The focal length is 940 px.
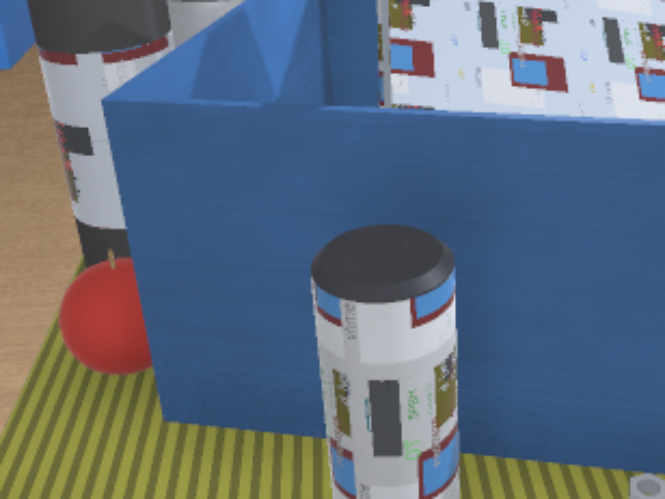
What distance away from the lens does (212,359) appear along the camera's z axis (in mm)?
461

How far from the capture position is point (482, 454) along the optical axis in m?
0.444

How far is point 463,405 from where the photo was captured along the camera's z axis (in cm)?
43.3

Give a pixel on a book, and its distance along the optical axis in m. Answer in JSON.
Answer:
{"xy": [575, 22], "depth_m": 0.451}

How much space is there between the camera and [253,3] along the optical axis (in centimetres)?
54.3

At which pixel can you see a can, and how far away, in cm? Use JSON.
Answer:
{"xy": [389, 389], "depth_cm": 34.5}

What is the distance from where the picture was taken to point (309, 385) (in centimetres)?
45.3

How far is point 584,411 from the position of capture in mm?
416

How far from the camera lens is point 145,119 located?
0.407 metres

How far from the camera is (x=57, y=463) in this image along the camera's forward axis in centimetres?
47.0
